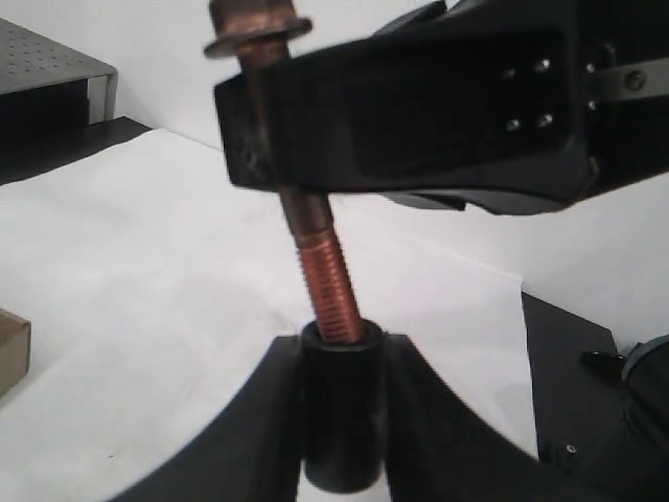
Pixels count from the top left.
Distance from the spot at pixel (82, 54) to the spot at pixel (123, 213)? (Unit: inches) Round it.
Straight line: 13 in.
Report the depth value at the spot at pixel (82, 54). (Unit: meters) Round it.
Estimated at 0.76 m.
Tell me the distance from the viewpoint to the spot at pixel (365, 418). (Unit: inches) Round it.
4 in, roughly.
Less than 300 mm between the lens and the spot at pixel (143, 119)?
No.
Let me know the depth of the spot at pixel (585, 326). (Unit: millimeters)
Its depth is about 662 mm.
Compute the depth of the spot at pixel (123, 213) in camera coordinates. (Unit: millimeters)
563 mm from the camera.
